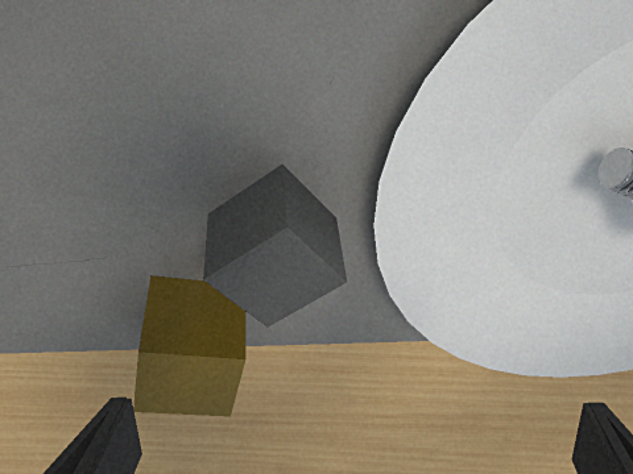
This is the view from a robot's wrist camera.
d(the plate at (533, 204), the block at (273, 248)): 11.8 cm
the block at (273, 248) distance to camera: 21.7 cm
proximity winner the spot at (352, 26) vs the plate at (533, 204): the spot at (352, 26)
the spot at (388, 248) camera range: 25.7 cm
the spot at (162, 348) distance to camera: 25.0 cm
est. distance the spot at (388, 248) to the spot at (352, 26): 9.2 cm
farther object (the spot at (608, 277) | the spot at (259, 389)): the spot at (259, 389)
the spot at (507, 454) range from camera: 42.0 cm
